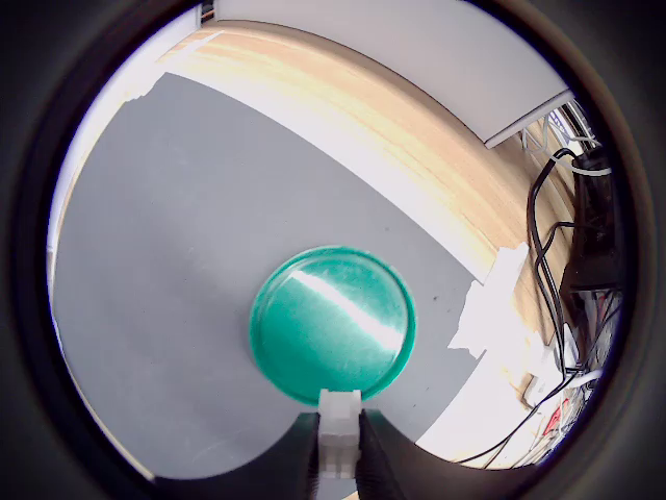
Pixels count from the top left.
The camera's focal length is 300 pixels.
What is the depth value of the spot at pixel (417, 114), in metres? 0.172 m.
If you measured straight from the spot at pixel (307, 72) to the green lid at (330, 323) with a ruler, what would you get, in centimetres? 16.7 cm.
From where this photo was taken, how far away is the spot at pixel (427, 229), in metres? 0.163 m.
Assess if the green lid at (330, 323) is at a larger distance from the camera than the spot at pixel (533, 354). No.
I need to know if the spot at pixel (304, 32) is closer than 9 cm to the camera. No.
